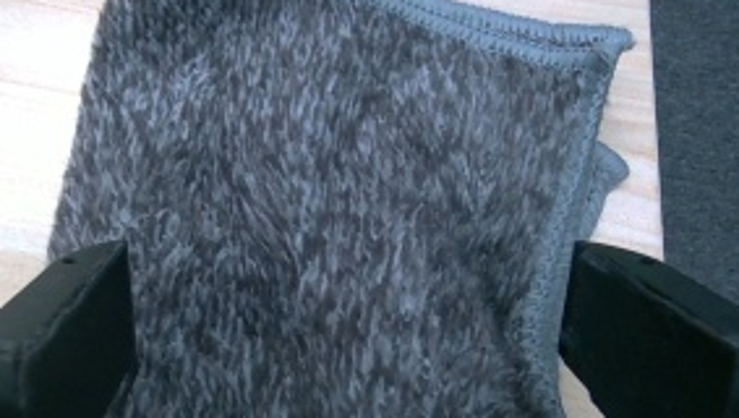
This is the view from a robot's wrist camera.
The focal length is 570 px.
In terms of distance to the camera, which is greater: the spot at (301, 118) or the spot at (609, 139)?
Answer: the spot at (609, 139)
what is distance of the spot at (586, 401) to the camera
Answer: 13 cm
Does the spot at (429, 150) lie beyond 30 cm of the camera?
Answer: no
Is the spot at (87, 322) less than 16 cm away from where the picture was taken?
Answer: yes
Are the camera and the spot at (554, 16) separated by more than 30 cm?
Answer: no
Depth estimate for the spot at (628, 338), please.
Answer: 8 cm
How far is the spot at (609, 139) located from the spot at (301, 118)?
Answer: 9 cm
